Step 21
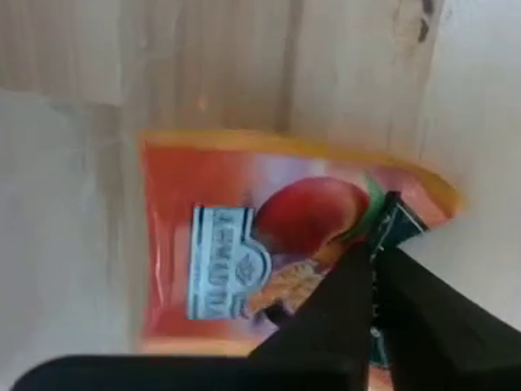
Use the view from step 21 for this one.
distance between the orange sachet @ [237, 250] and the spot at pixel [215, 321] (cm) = 2.1
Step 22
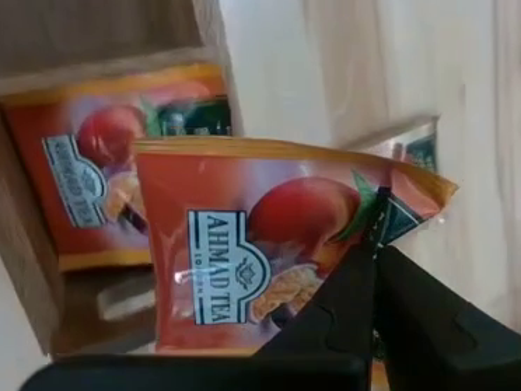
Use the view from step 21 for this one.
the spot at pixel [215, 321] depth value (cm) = 10.9
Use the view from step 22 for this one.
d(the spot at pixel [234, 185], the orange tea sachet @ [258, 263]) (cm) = 1.9
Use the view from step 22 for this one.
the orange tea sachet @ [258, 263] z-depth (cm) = 10.1
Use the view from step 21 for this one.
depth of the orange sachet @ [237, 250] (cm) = 10.0
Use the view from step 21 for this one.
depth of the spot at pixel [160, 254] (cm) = 10.3
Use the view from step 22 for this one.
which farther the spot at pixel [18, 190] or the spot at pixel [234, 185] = spot at pixel [18, 190]
